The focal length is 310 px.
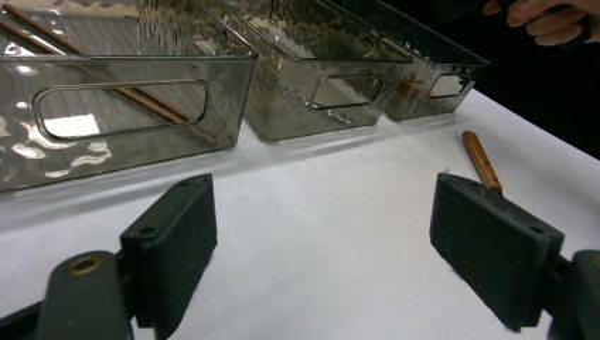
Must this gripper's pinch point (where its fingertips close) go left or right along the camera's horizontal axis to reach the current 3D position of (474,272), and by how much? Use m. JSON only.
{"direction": "right", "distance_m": 0.037}

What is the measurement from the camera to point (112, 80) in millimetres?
151

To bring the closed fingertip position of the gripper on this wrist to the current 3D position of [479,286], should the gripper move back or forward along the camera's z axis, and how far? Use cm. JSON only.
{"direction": "back", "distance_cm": 3.4}

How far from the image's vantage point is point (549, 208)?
1.039 feet

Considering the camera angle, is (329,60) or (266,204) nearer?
(266,204)

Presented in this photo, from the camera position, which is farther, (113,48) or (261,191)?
(113,48)

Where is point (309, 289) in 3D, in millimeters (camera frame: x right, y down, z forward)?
(5, 66, 171)

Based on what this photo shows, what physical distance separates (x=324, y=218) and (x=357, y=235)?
25 mm

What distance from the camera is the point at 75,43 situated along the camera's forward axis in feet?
0.96

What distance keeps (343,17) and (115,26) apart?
0.26 m

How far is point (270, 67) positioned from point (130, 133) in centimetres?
10.5

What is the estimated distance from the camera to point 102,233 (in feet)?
0.53

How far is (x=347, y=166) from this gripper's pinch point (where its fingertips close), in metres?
0.16

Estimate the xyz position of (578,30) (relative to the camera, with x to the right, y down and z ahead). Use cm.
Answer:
(27.8, -14.0, 30.6)

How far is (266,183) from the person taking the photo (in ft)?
0.74

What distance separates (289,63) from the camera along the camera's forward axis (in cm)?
21.3

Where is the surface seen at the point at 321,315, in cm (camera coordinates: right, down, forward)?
(1.2, 7.7, 16.2)

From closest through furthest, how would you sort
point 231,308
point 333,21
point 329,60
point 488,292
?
1. point 488,292
2. point 231,308
3. point 329,60
4. point 333,21

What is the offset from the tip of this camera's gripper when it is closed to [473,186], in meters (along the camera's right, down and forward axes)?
(0.040, -0.003, -0.025)

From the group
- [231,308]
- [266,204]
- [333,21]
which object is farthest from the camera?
[333,21]

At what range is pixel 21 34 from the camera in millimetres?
255

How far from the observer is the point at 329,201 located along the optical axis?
229 mm

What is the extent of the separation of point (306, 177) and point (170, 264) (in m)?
0.18

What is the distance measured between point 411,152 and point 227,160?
0.20 meters

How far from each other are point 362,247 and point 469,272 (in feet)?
0.41

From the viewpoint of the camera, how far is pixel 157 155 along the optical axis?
7.88 inches

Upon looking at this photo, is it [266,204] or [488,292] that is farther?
[266,204]
